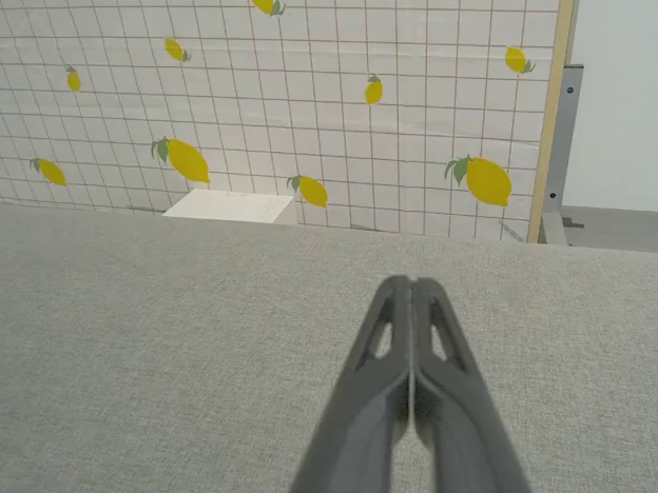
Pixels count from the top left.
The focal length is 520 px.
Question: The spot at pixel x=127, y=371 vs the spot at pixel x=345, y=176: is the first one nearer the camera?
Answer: yes

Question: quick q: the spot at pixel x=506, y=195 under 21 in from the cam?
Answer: no

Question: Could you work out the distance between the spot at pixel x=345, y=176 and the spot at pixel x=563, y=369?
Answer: 29 in

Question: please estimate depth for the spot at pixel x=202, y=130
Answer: 40 in

